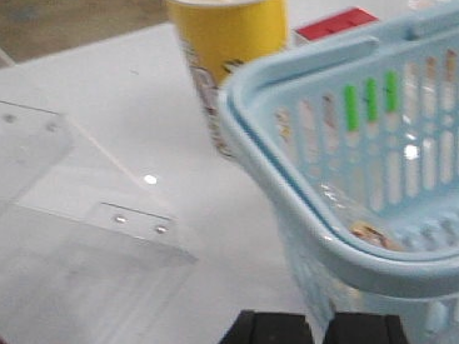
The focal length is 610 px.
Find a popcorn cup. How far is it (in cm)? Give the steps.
Pixel: (245, 24)
Edge pixels: (188, 63), (287, 26)
Apparent span = sqrt((287 - 188)^2 + (63 - 26)^2) = 106 px
Real span: about 10.0 cm
Distance = focal length * real span / apparent span = 610 * 10.0 / 106 = 57.5 cm
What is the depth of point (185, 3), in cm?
53.0
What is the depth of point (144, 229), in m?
0.58
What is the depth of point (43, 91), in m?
0.78
